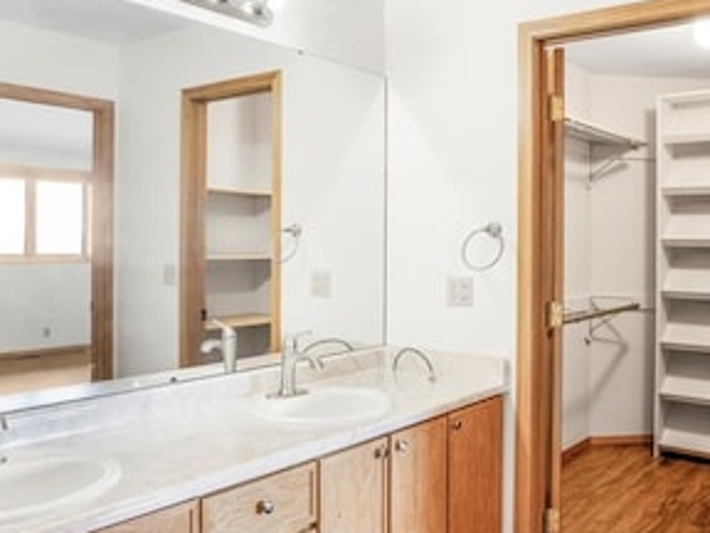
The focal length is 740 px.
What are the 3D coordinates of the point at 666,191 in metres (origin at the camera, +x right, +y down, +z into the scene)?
(1.86, -0.45, 4.44)

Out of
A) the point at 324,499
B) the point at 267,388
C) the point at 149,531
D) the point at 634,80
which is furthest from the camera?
the point at 634,80

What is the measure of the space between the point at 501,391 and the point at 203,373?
1013mm

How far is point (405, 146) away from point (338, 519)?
56.1 inches

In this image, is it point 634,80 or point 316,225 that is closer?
point 316,225

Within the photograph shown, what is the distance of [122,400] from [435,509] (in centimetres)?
99

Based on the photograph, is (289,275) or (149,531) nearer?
(149,531)

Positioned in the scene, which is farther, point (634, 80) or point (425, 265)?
point (634, 80)

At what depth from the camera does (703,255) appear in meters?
4.55

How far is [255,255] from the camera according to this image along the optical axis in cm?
251

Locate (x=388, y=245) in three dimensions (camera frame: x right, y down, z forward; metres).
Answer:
(0.13, -0.08, 2.85)

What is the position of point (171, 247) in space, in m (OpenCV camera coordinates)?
(-0.54, -0.06, 2.21)

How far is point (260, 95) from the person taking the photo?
2.45 m

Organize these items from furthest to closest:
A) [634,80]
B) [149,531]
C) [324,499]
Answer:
[634,80] → [324,499] → [149,531]

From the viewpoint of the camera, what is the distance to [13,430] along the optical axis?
5.69 feet

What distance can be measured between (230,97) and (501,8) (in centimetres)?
99

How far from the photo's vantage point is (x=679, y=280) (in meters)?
4.52

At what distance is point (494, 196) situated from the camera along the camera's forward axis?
2588 mm

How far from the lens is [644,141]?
461 cm

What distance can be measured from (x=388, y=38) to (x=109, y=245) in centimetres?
139

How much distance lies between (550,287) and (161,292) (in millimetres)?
1350

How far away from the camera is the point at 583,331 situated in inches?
177

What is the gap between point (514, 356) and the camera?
258cm
